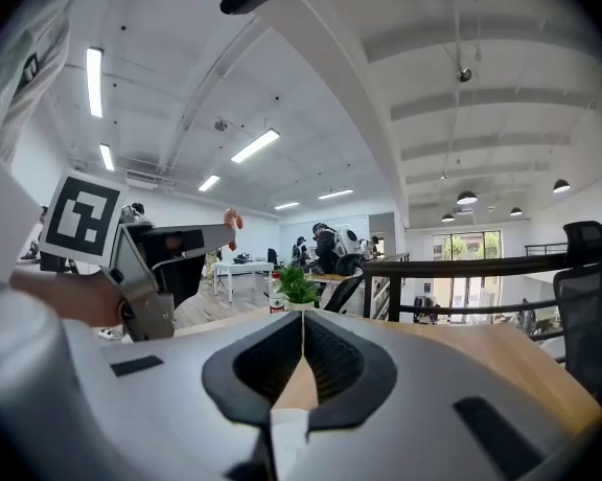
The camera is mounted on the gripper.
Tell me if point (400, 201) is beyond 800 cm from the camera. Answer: no
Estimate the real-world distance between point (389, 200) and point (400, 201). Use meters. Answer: approximately 1.797 m
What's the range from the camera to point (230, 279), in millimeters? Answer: approximately 2962 mm
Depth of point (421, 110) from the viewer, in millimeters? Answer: approximately 1972 mm
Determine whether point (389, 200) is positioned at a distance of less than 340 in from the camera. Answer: yes
